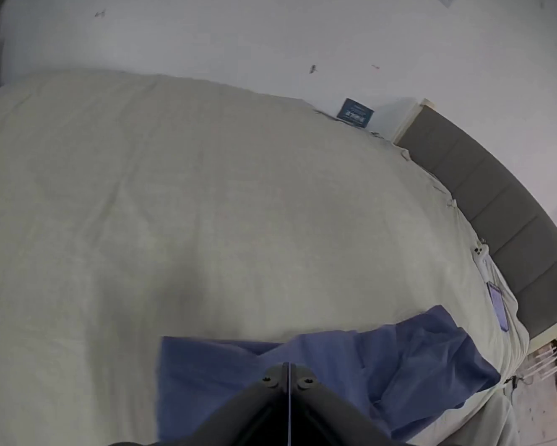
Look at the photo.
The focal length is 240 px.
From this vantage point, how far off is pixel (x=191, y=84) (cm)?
Around 73.1 cm
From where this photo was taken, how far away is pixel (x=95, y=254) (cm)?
Around 20.9 cm
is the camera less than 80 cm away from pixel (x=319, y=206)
Yes
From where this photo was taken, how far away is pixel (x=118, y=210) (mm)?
Around 259 mm
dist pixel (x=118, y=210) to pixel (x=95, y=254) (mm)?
Around 69 mm
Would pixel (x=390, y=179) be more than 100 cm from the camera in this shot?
No
